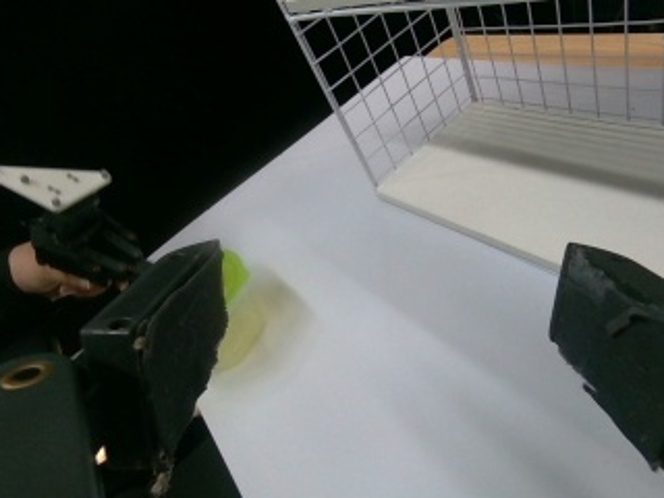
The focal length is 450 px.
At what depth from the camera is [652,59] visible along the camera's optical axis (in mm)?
413

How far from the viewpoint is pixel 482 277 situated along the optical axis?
332 mm

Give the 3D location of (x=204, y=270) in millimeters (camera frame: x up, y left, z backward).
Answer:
(-4, 24, -86)

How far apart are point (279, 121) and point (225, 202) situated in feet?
2.44

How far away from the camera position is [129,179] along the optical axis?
3.735 ft

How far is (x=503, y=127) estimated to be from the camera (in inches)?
16.67

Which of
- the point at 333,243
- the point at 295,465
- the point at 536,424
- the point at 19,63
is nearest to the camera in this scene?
the point at 536,424

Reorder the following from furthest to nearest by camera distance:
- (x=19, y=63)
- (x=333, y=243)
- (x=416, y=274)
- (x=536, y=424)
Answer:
(x=19, y=63)
(x=333, y=243)
(x=416, y=274)
(x=536, y=424)

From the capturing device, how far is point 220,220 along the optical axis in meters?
0.57

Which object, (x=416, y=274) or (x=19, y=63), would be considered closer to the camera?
(x=416, y=274)

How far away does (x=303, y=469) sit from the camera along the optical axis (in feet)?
0.95

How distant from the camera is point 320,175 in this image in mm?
542

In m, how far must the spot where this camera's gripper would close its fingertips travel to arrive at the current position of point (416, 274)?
0.26

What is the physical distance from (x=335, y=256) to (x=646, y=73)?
0.33m

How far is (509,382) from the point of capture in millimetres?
269

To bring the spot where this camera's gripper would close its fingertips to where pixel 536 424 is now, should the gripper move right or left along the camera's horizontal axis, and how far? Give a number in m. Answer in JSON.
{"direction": "right", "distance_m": 0.101}

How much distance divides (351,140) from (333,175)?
115mm

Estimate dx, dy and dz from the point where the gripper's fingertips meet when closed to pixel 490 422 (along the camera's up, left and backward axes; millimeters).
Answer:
(-94, -80, -146)

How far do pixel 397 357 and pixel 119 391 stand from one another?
10.54 inches

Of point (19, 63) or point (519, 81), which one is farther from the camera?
point (19, 63)

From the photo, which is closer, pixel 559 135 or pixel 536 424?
pixel 536 424

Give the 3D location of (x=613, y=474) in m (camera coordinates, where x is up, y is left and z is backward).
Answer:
(-0.110, -0.137, -0.215)

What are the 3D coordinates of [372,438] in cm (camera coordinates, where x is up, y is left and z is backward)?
(-12.0, -2.6, -28.3)

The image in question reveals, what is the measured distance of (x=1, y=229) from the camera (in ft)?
3.44

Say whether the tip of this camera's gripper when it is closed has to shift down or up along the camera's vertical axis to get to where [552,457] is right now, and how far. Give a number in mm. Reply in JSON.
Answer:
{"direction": "down", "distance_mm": 103}

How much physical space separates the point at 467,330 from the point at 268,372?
0.16 metres

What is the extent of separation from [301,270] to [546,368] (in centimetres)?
23.4
